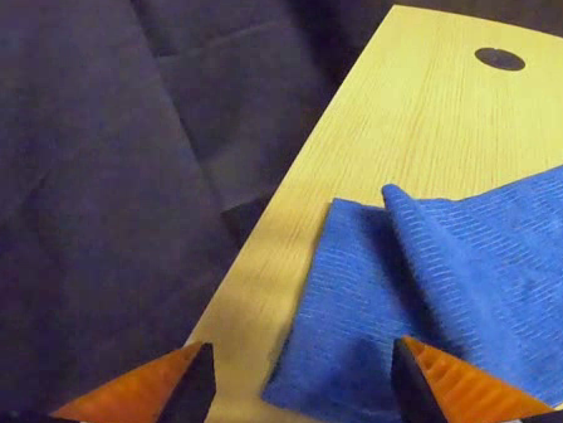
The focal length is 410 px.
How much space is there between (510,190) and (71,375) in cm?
71.6

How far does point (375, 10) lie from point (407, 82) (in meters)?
0.27

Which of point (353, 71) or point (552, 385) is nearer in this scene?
point (552, 385)

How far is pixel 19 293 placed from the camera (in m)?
0.47

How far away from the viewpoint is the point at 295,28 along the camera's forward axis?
592mm

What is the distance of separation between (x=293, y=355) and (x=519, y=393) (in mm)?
104

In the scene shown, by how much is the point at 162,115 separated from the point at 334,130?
38.8 cm

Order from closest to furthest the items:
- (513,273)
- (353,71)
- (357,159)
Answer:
(513,273) < (357,159) < (353,71)

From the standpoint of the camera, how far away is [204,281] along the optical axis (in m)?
0.82

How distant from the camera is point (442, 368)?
0.373ft

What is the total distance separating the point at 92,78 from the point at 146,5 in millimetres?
143

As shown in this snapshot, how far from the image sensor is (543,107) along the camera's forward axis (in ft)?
0.97

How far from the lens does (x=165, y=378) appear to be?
0.11m

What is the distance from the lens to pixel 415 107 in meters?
0.30

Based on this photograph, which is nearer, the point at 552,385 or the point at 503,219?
the point at 552,385

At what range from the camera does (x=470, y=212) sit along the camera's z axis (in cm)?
21.9

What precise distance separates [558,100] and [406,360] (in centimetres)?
33.6

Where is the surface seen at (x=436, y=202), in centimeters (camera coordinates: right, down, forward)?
(9.2, -0.6, 22.6)

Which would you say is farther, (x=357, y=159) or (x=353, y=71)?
(x=353, y=71)

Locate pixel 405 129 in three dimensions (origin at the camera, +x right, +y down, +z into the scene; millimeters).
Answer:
(92, -70, 284)

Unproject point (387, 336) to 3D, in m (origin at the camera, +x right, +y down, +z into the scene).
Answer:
(0.049, 0.066, 0.174)

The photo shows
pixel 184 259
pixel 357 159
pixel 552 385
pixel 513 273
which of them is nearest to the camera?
pixel 552 385

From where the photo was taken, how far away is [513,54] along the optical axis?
37.1 cm
